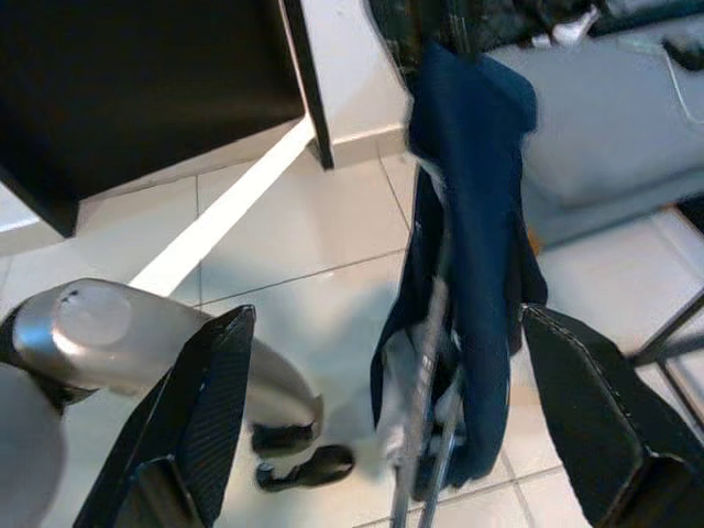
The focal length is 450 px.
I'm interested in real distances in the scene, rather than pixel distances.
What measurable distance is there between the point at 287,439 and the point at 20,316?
0.410 m

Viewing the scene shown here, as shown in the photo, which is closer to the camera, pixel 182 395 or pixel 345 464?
pixel 182 395

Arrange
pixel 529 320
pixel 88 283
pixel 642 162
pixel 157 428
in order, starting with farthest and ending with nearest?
pixel 642 162, pixel 88 283, pixel 529 320, pixel 157 428

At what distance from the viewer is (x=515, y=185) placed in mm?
223

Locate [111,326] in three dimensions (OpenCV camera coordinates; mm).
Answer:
(-172, 48, 316)

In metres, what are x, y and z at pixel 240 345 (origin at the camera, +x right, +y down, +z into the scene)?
(-0.026, 0.020, 0.102)

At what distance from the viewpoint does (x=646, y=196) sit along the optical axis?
0.846 metres

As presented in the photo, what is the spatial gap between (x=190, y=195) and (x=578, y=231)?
100.8cm

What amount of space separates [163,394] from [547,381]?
8.0 centimetres

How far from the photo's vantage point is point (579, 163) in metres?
0.770

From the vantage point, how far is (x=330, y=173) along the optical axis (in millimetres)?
1287

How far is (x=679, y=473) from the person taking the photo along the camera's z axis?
66mm

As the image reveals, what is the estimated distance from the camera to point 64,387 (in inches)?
12.52

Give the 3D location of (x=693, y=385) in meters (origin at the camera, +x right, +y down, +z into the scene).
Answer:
(0.626, 0.233, 0.811)

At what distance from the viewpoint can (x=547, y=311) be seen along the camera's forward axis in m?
0.103

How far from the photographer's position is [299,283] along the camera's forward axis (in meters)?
1.082

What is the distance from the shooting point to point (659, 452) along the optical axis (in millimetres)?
66

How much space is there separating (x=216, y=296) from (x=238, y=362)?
3.381 feet

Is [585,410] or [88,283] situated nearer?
[585,410]

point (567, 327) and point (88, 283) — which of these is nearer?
point (567, 327)

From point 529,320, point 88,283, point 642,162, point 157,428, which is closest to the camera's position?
point 157,428

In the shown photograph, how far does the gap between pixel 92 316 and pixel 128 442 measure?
0.281 m

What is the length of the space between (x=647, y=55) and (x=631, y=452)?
102.2 centimetres
